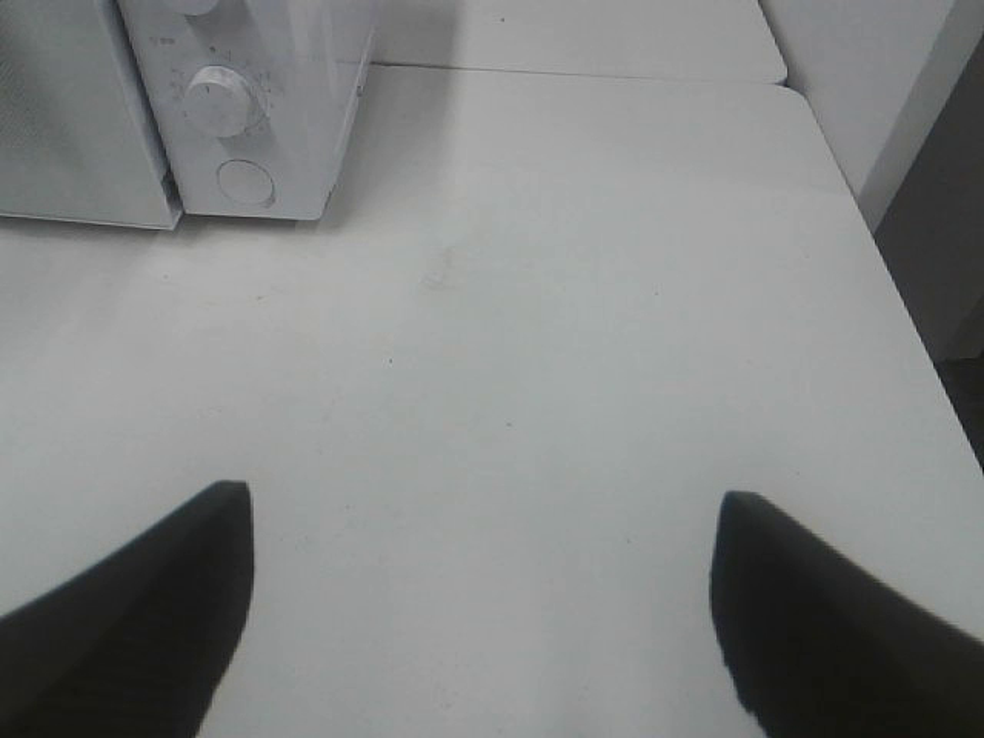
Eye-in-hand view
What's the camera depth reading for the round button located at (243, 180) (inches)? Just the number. 19.6
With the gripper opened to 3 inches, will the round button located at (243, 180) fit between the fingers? Yes.
